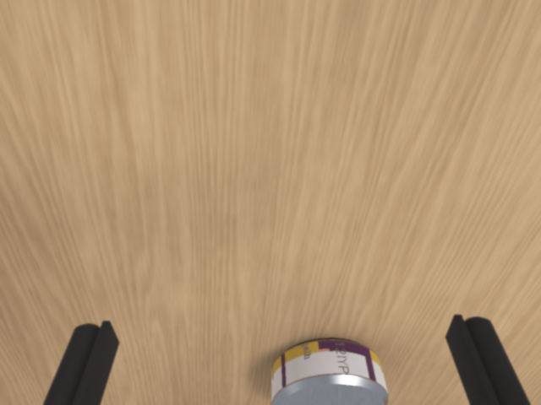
Pixel [253, 120] nearer to the lens than the can at [328, 375]?
Answer: Yes
Pixel [271, 166] nearer to the lens than pixel [97, 268]?
Answer: Yes
Pixel [325, 21] nearer to the lens than pixel [431, 153]?
Answer: Yes
Pixel [226, 305] nearer to the lens than pixel [76, 37]?
Answer: No
